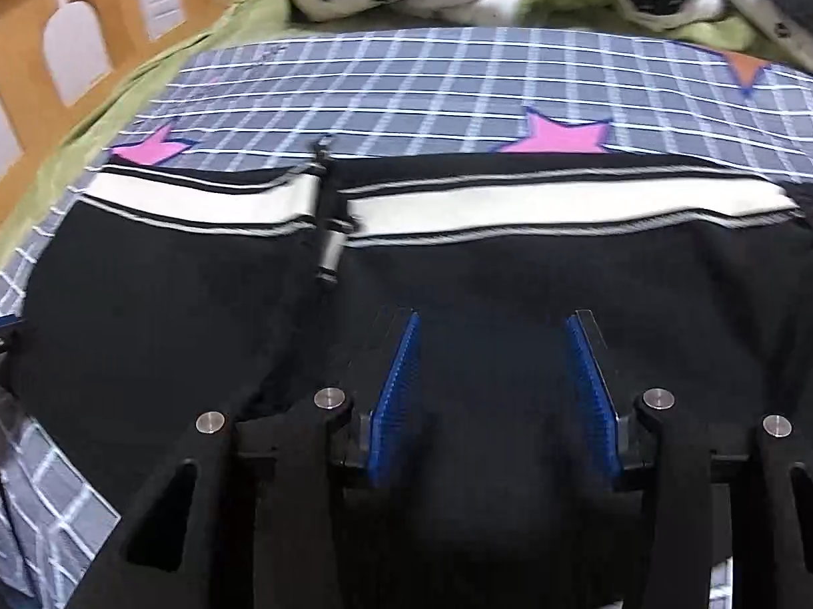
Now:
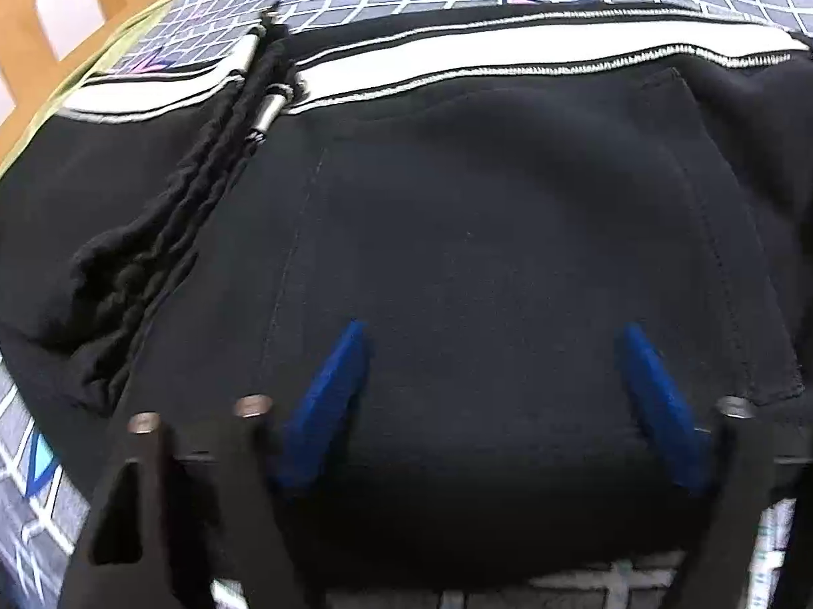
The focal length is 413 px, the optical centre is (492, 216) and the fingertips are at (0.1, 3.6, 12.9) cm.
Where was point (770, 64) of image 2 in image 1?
[762, 224]
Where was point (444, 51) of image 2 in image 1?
[492, 202]
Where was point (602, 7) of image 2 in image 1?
[628, 161]
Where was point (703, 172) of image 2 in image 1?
[698, 320]
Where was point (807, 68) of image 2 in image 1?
[791, 228]
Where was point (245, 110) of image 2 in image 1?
[307, 242]
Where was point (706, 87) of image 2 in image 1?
[710, 251]
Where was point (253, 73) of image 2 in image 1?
[318, 216]
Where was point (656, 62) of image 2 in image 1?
[670, 226]
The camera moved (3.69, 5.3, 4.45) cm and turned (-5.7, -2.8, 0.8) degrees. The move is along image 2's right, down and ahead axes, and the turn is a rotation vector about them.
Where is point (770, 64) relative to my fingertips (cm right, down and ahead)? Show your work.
Match in image 1: (762, 224)
Lens distortion: too large to triangulate
Depth ≈ 15.0 cm
Right of the camera ≈ 12.9 cm
Down from the camera ≈ -7.1 cm
Offset = (right, down, depth) - fingertips = (12.9, -7.1, 15.0) - (0.1, 3.6, 12.9) = (12.8, -10.7, 2.1) cm
If I closed now, would that point be between the fingertips? no
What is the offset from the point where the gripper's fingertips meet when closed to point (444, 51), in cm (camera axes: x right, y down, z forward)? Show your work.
Match in image 1: (492, 202)
Lens distortion: too large to triangulate
Depth ≈ 20.1 cm
Right of the camera ≈ -2.5 cm
Down from the camera ≈ -8.6 cm
Offset = (right, down, depth) - fingertips = (-2.5, -8.6, 20.1) - (0.1, 3.6, 12.9) = (-2.6, -12.2, 7.2) cm
If I closed now, would that point be between the fingertips? no
